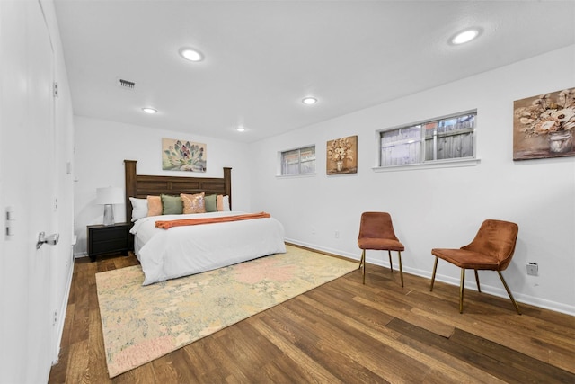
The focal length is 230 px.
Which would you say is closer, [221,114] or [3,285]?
[3,285]

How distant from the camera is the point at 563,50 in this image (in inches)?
81.7

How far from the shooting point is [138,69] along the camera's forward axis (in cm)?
238

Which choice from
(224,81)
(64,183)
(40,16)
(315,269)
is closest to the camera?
(40,16)

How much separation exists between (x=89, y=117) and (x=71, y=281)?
2.70 m

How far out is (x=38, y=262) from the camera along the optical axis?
3.51 feet

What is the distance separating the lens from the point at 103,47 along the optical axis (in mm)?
2014

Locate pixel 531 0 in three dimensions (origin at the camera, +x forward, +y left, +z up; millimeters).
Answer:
(1572, -1663, 1304)

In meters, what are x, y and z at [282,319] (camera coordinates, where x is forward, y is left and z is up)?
(1.98, 0.04, -1.10)

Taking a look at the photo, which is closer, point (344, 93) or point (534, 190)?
point (534, 190)

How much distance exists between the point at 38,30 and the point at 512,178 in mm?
3734

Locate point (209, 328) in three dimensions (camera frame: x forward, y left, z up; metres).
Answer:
(1.84, 0.62, -1.09)

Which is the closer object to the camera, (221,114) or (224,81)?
(224,81)

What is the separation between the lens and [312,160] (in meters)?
4.58

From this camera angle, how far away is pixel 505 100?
7.76 feet

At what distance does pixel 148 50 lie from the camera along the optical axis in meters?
2.06

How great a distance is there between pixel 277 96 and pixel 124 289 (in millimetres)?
2918

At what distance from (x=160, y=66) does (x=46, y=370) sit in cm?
247

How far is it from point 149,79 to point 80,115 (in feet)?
7.30

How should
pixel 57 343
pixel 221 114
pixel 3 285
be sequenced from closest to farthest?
pixel 3 285 → pixel 57 343 → pixel 221 114

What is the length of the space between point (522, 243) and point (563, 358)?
3.51 feet

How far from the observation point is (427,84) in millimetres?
2758

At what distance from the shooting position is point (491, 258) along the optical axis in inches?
86.0
